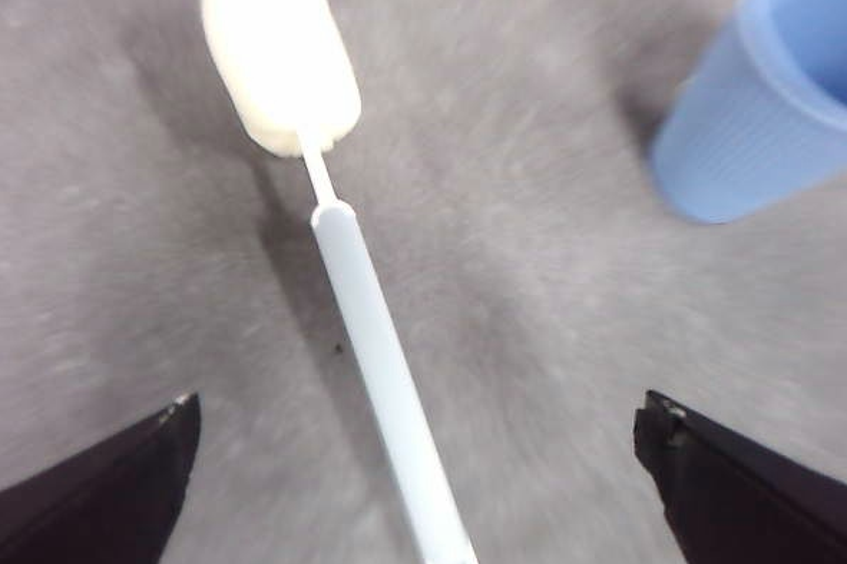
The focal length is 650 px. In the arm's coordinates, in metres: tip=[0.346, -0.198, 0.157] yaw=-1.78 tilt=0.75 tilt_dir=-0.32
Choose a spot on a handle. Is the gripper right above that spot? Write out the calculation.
Handle: pixel (450, 563)
Spot straight below the gripper: (389, 483)
Error right in the picture: about 0.024 m
Error up in the picture: about -0.030 m
Picture right, in the arm's axes = (cos(yaw), sin(yaw)) = (cos(-1.78), sin(-1.78)) = (-0.208, -0.978)
Picture up, in the arm's axes = (-sin(yaw), cos(yaw)) = (0.978, -0.208)
Move = error right * picture right + error up * picture up = 0.024 * (-0.208, -0.978) + (-0.030) * (0.978, -0.208) = (-0.034, -0.017) m
Goal = tip + move = (0.346, -0.198) + (-0.034, -0.017) = (0.312, -0.215) m
Length of the move = sqrt((-0.034)^2 + (-0.017)^2) = 0.038 m
Lined up (within 0.02 m)? 0.038 >= 0.02, so no
